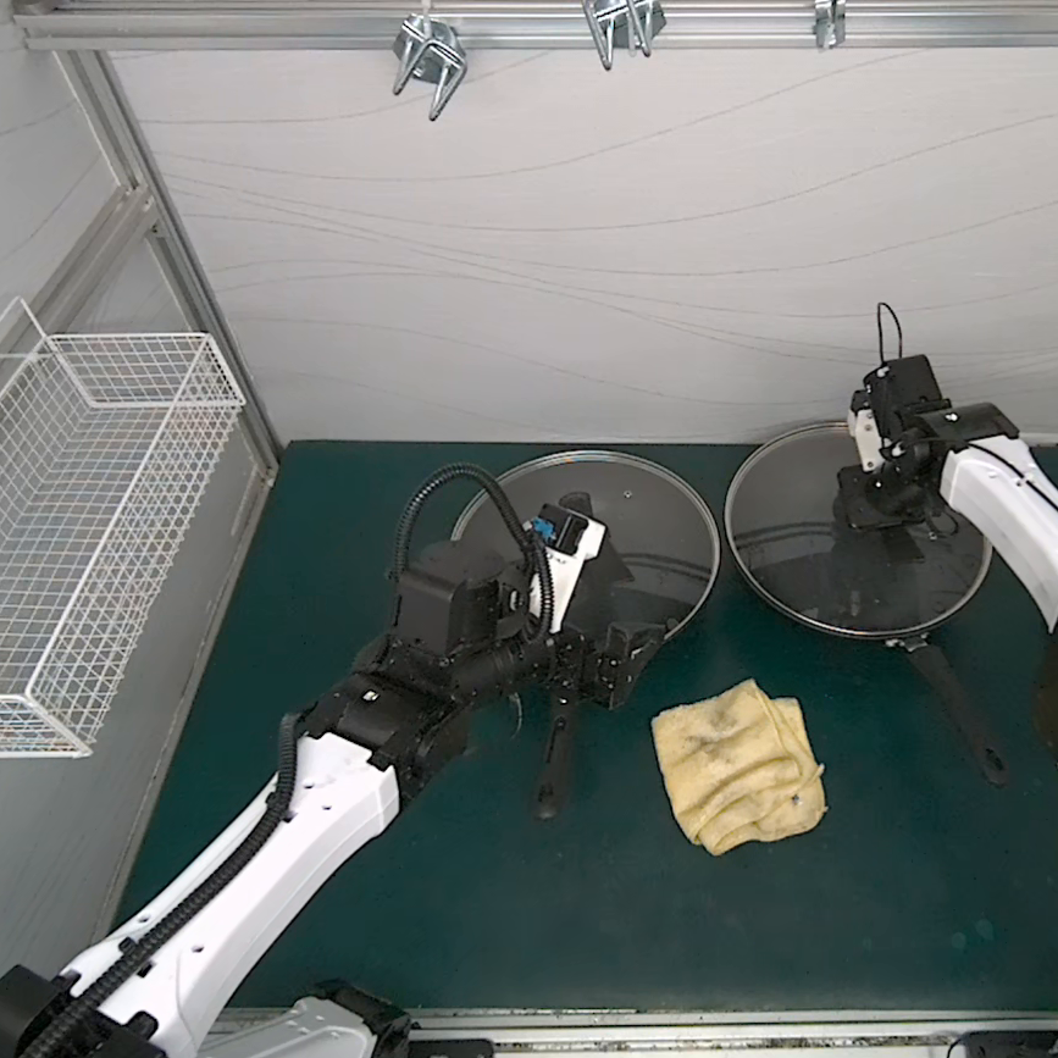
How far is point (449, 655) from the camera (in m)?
0.59
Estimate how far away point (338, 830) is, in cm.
50.4
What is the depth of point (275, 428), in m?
1.23
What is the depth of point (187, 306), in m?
1.04
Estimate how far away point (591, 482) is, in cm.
108.9
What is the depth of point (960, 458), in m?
0.71
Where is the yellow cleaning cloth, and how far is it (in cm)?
(740, 766), 92.3 cm
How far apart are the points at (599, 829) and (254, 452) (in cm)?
72.6
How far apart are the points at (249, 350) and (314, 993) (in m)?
0.79
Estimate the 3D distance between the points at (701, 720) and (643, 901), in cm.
19.2
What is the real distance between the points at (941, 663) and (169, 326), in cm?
94.1
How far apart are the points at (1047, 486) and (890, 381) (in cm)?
19.5
